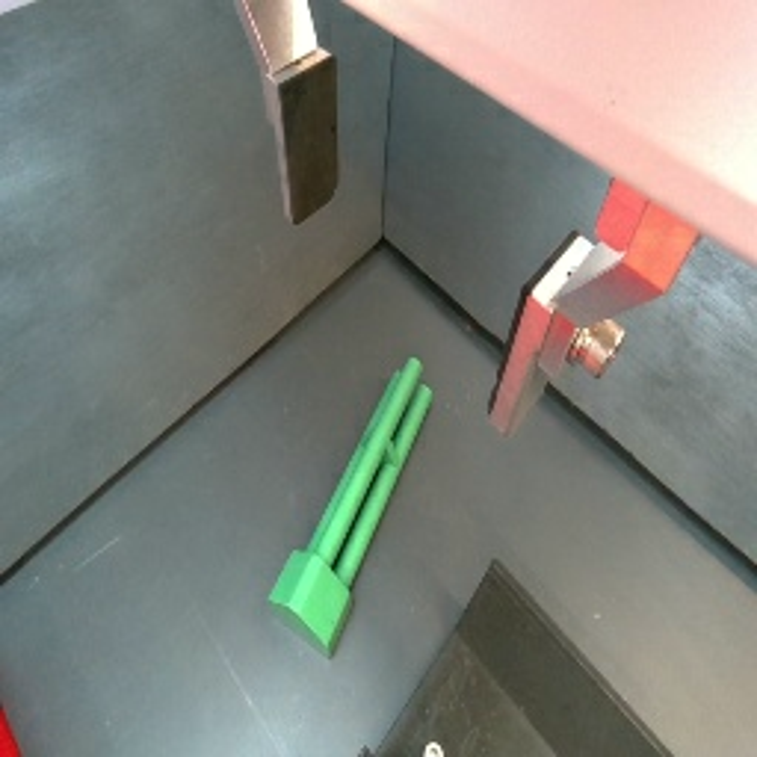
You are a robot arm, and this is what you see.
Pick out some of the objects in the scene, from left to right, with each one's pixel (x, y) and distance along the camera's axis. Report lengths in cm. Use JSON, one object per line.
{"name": "green plastic part", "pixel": [311, 595], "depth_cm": 24.3}
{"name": "black tray", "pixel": [507, 681], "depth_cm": 24.7}

